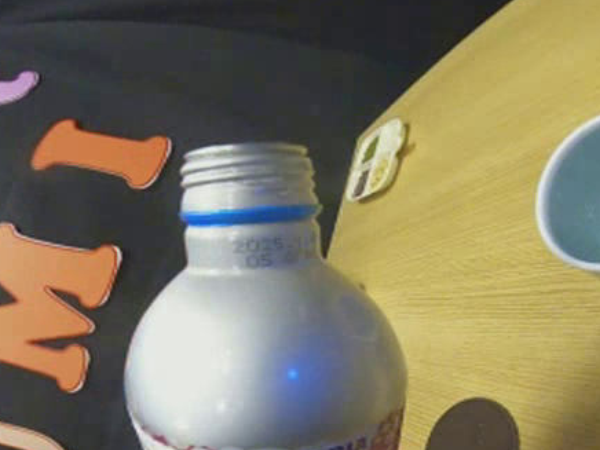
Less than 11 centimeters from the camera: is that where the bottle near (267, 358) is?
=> yep
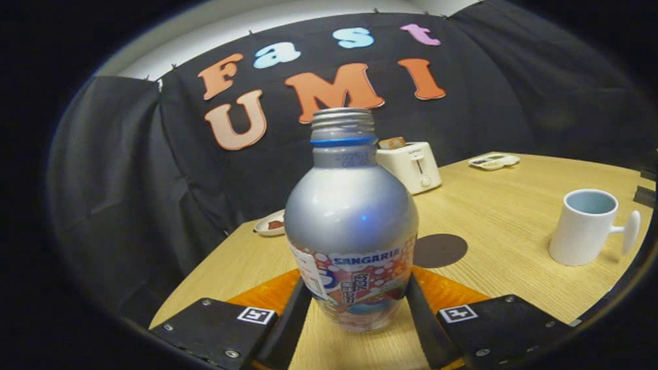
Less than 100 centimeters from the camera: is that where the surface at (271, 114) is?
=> yep
